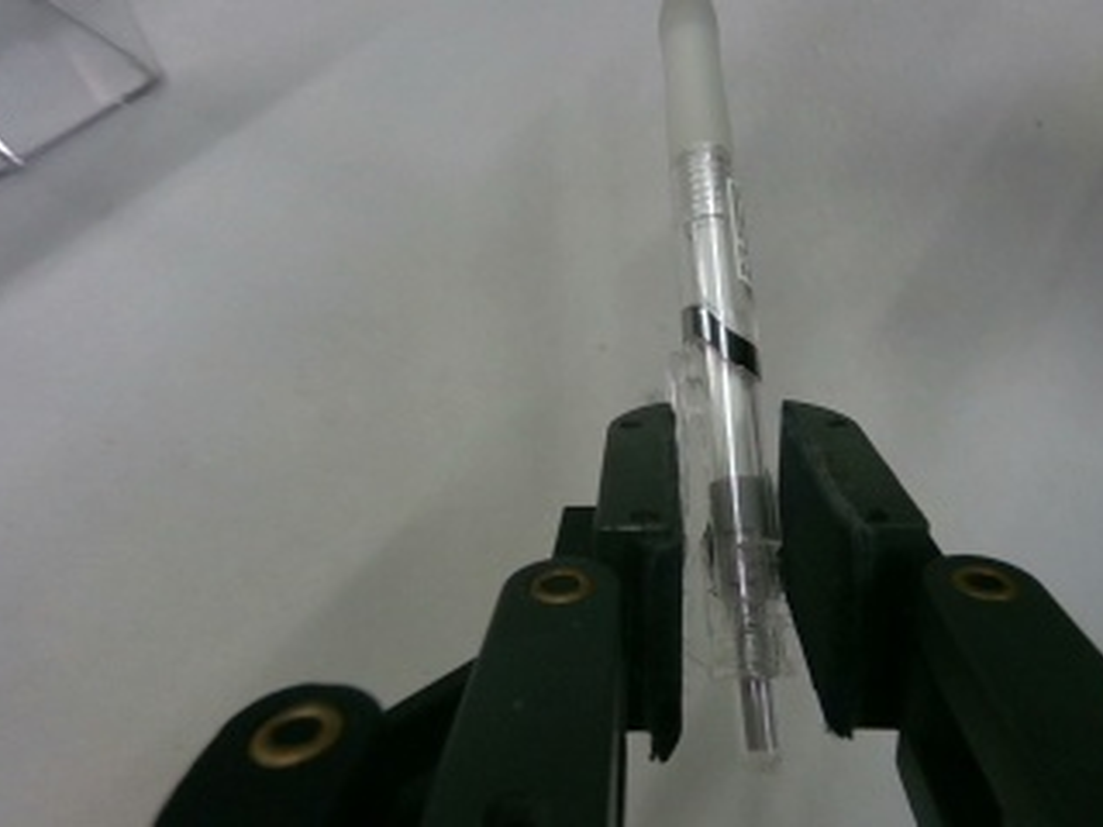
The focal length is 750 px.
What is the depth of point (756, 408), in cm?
9.3
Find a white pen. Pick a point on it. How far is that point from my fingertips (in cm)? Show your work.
Where the fingertips would meet: at (732, 456), depth: about 11.2 cm
White pen: at (718, 366), depth: about 9.2 cm
Forward = object depth - fingertip depth = 9.2 - 11.2 = -2.0 cm
Right of the fingertips: about -0.4 cm
Down from the fingertips: about -1.2 cm
Distance = sqrt(forward^2 + right^2 + down^2) = sqrt((-2.0)^2 + (-0.4)^2 + (-1.2)^2) = 2.4 cm
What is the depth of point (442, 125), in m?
0.197
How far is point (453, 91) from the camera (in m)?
0.203
